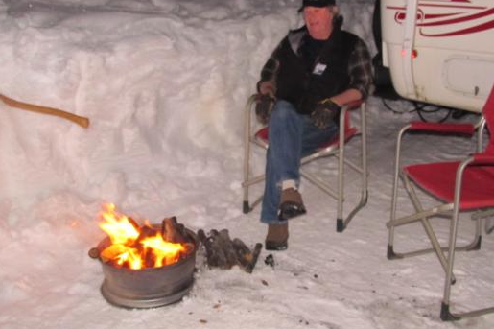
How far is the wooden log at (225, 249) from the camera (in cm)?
366.0
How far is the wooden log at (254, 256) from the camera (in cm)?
365.8
